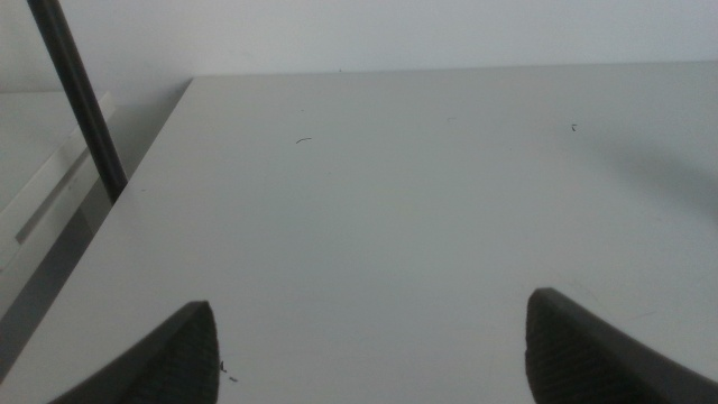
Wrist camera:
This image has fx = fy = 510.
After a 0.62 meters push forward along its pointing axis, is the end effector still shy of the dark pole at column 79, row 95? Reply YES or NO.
NO

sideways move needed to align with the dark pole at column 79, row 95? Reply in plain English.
Maybe 0.218 meters left.

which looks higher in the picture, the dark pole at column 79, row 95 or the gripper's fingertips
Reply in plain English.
The dark pole at column 79, row 95 is higher in the picture.

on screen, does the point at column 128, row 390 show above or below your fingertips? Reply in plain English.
The point at column 128, row 390 appears below the fingertips in the image.

